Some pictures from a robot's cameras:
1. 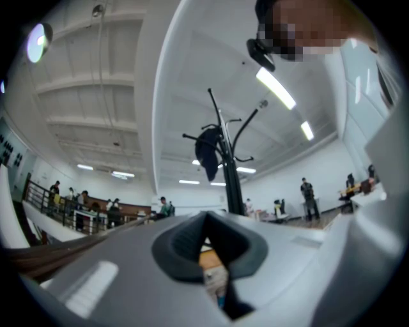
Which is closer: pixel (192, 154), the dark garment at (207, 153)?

dark garment at (207, 153)

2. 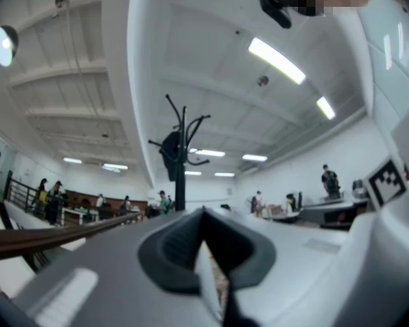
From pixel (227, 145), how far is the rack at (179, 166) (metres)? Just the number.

4.50

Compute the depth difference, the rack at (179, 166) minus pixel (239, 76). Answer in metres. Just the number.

-1.63

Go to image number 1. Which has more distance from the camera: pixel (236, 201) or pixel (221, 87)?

pixel (221, 87)

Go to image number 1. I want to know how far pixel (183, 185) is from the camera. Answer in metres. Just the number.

6.02

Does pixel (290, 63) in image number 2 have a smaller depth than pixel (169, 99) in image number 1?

yes

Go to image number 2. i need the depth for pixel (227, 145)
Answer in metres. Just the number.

4.81

